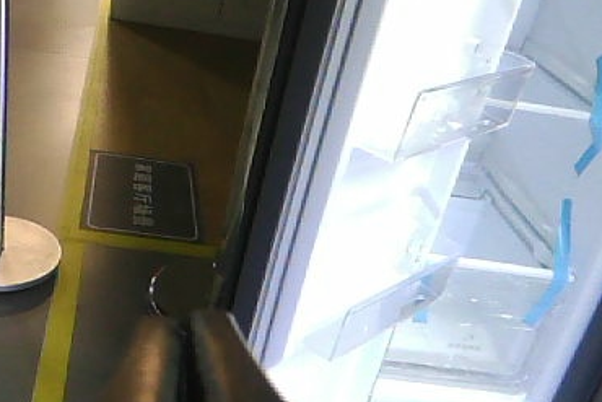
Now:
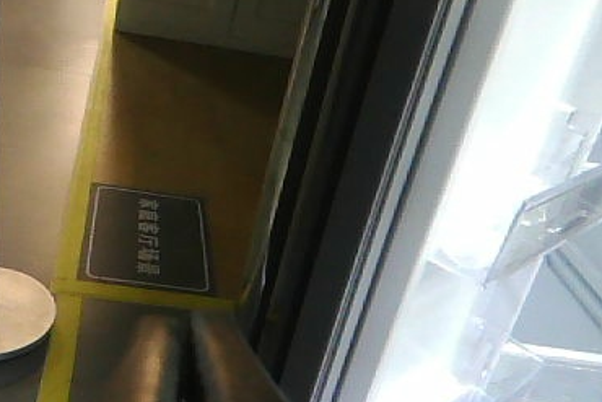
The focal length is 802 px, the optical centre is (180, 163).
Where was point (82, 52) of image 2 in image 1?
[79, 37]
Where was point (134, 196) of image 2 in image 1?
[129, 161]
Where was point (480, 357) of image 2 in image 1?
[414, 251]
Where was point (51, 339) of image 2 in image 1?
[58, 274]
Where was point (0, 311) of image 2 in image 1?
[13, 251]
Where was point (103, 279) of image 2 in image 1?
[102, 228]
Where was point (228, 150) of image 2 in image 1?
[216, 123]
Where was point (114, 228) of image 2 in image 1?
[112, 187]
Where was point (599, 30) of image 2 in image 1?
out of view
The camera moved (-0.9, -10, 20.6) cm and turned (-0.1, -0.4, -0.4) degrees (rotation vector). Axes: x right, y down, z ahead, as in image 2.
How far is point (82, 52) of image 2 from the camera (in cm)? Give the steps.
Same point in image 1: (79, 37)
Lens distortion: small
Corrected for the turn = (79, 37) rotated by (0.1, 0.4, 0.4) degrees = (86, 35)
Parallax in y = 35 - 52 = -17 px
Pixels from centre = 35 - 163 = -128 px
Depth = (focal length * move down - pixels from centre * move ahead) / parallax = (802 * (-10) - (-128) * 20.6) / (-17) = (-8020 - (-2636.8)) / (-17) = -5383.2 / (-17) = 316.7 cm
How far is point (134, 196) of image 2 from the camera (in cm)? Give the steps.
Same point in image 1: (129, 161)
Lens distortion: small
Corrected for the turn = (129, 161) rotated by (0.1, 0.4, 0.4) degrees = (135, 159)
Parallax in y = 159 - 196 = -37 px
Pixels from centre = 159 - 163 = -4 px
Depth = (focal length * move down - pixels from centre * move ahead) / parallax = (802 * (-10) - (-4) * 20.6) / (-37) = (-8020 - (-82.4)) / (-37) = -7937.6 / (-37) = 214.5 cm
